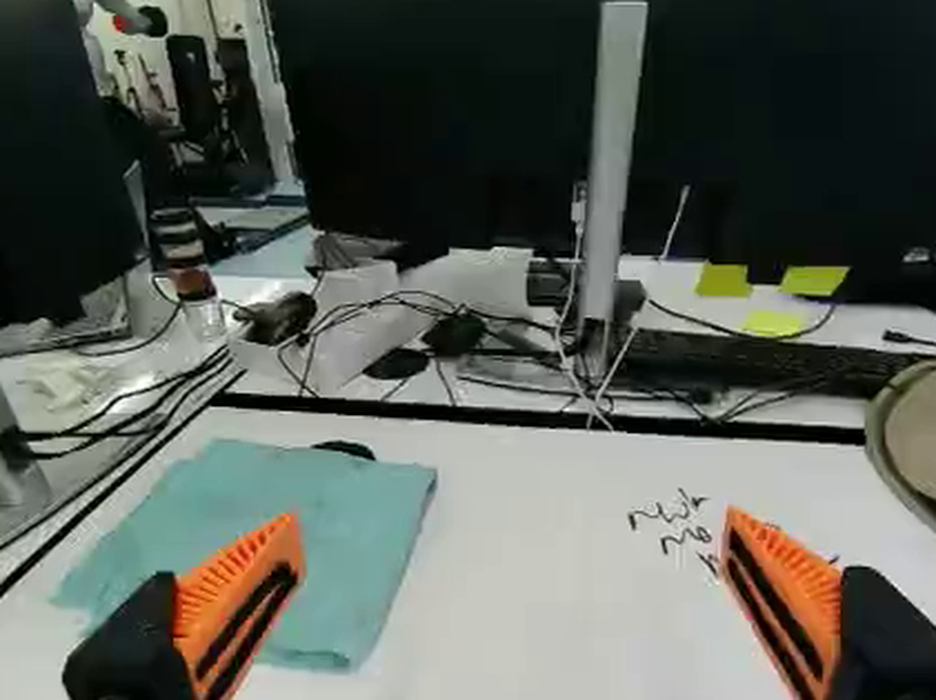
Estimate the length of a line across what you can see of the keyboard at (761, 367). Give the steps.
Actual size: about 31.2 cm
Edges: (625, 356), (891, 378)
Size in the image = sqrt((891 - 625)^2 + (378 - 356)^2) = 267 px
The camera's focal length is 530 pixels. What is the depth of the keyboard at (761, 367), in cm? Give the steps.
Depth = focal length * actual size / size in the image = 530 * 31.2 / 267 = 61.9 cm
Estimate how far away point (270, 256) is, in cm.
339.8
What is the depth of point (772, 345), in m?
0.703
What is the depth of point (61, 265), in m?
0.650
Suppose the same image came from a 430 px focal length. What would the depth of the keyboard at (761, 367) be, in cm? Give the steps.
Depth = focal length * actual size / size in the image = 430 * 31.2 / 267 = 50.2 cm
